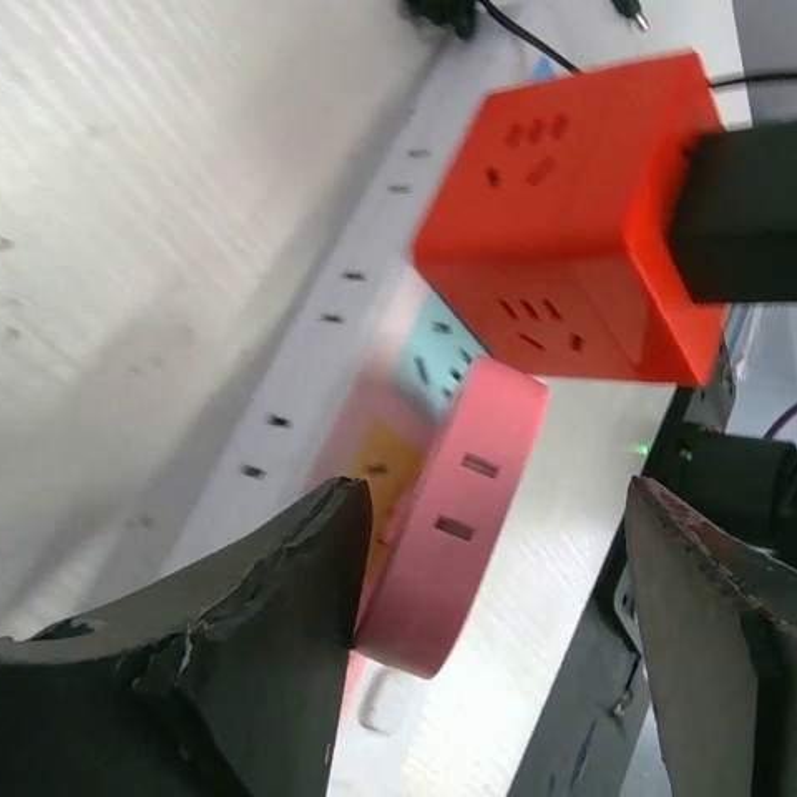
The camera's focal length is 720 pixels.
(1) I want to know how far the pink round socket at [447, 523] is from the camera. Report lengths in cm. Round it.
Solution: 14 centimeters
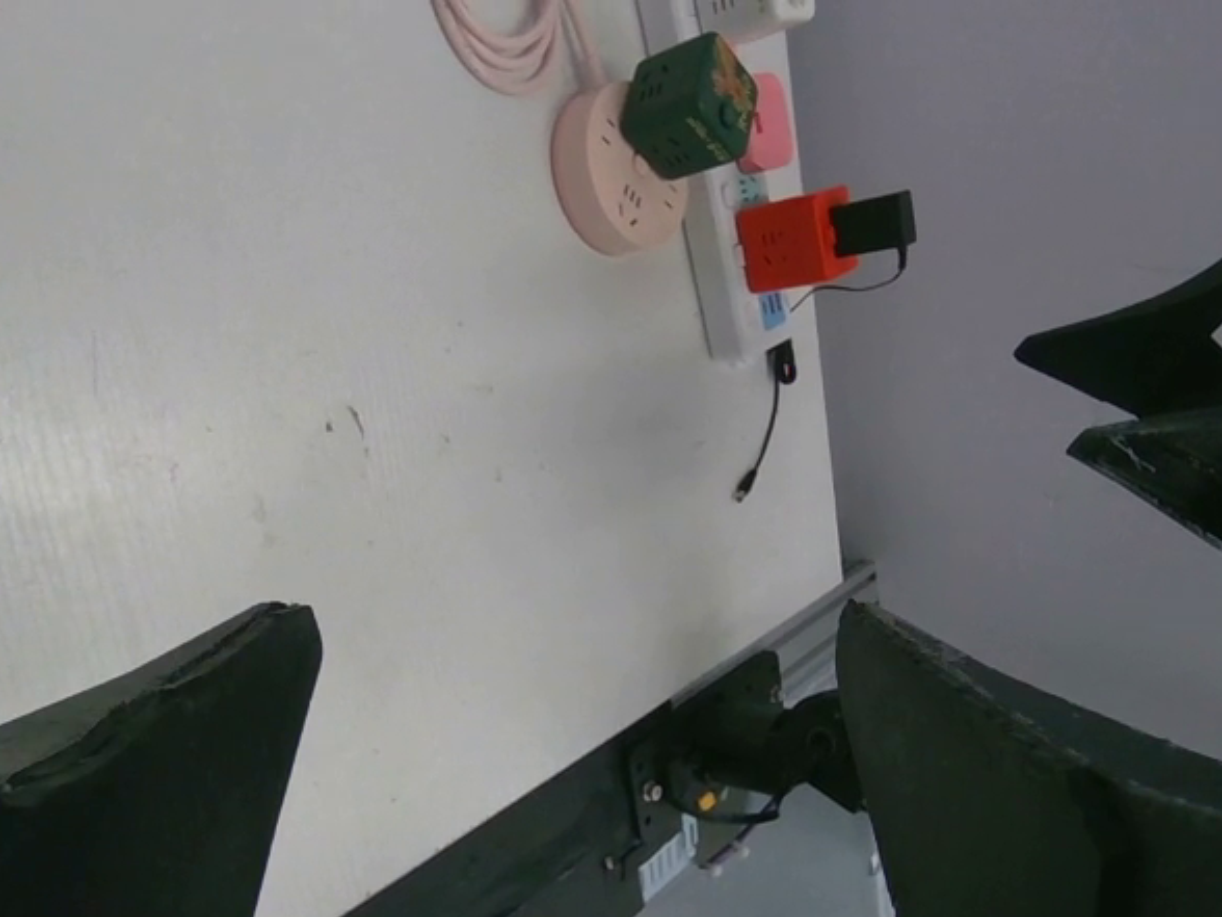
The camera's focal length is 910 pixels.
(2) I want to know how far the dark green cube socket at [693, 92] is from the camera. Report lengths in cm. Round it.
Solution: 51 centimeters
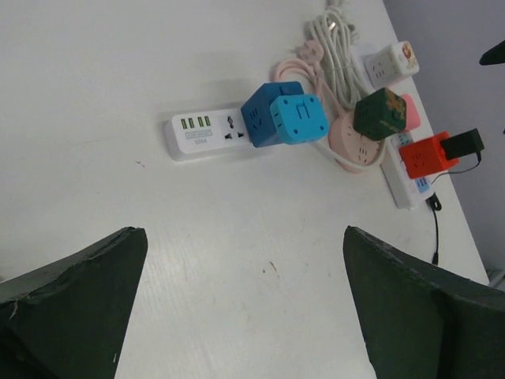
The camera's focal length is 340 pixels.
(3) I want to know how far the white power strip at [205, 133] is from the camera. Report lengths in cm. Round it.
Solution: 42 centimeters
